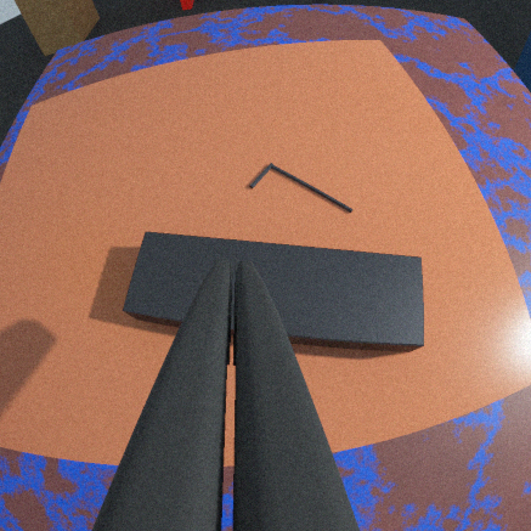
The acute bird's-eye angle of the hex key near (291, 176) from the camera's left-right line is 37 deg.
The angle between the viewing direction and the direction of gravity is 23 deg.
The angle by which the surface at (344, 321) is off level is 0 deg.
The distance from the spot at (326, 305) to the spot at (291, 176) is 10.1 cm.
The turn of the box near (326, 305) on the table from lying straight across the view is 7 deg.
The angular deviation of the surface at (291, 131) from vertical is 90 deg.
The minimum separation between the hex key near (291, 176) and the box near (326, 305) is 3.8 cm.
